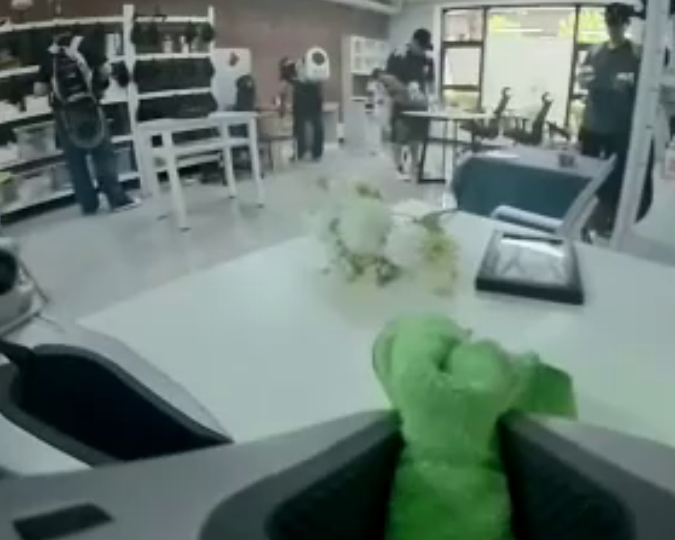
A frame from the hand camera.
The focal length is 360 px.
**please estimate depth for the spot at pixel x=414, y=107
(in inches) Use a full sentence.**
Relative to the camera, the spot at pixel x=414, y=107 sits at a depth of 132.1 inches.

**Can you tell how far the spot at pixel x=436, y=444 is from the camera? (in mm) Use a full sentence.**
The spot at pixel x=436, y=444 has a depth from the camera of 84 millimetres.

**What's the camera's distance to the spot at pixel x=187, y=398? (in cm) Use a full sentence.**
Relative to the camera, the spot at pixel x=187, y=398 sits at a depth of 16.7 centimetres.

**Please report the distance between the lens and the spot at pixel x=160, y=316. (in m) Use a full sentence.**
From where the picture was taken, the spot at pixel x=160, y=316 is about 0.377 metres away.

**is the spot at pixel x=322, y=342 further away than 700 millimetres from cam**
no

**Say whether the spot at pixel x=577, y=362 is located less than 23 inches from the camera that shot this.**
yes

